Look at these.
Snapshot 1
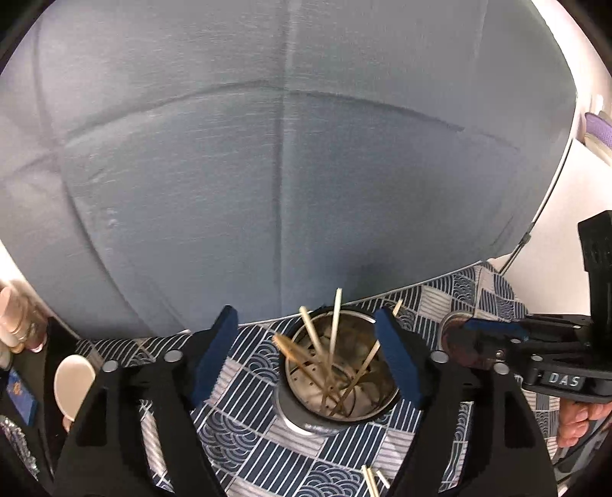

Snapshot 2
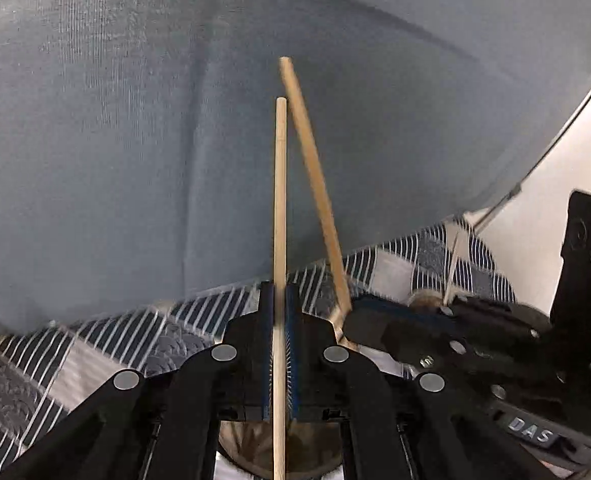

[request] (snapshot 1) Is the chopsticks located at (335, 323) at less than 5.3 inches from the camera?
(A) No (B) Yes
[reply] A
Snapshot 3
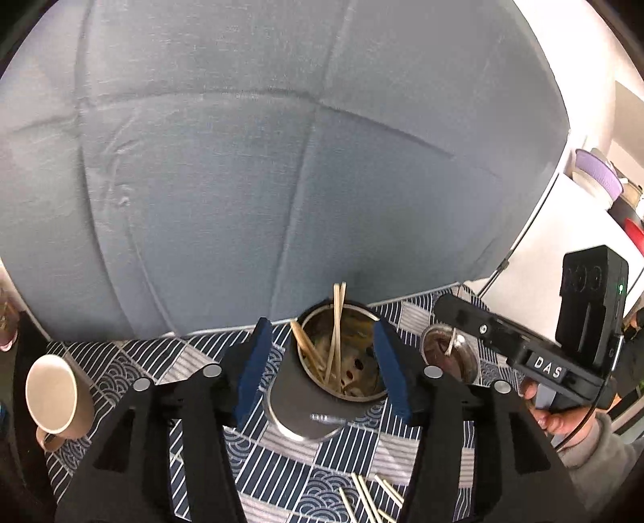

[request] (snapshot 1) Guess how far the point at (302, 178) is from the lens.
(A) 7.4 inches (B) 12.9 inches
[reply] A
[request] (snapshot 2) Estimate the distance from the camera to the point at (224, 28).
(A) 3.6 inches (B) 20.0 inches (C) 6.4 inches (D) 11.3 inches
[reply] A
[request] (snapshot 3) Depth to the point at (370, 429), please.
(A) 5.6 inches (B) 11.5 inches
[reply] B
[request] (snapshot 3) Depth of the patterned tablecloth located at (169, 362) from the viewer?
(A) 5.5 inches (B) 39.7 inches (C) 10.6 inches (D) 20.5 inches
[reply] C
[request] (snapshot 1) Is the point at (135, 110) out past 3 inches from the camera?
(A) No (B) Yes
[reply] B
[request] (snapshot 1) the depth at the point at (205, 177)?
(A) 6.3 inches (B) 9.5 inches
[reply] A
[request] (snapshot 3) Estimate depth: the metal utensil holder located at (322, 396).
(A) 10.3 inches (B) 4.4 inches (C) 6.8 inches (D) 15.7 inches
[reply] C
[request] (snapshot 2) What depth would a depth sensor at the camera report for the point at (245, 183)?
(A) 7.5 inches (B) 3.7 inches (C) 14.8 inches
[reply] A
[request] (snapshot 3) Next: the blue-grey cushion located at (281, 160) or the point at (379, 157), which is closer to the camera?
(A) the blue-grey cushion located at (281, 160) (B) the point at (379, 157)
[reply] A
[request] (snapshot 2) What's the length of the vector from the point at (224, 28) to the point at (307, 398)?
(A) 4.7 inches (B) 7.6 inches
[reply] A
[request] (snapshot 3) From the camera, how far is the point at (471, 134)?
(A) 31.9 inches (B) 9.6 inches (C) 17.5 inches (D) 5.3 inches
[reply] B
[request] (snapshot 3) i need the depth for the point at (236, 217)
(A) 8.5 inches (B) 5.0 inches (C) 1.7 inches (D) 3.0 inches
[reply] A
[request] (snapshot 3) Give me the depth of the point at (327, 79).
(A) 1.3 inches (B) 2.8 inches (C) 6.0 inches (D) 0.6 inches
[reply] C
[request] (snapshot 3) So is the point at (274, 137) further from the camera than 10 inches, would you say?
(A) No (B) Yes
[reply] A
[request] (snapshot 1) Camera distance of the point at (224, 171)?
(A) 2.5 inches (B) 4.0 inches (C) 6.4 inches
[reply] C
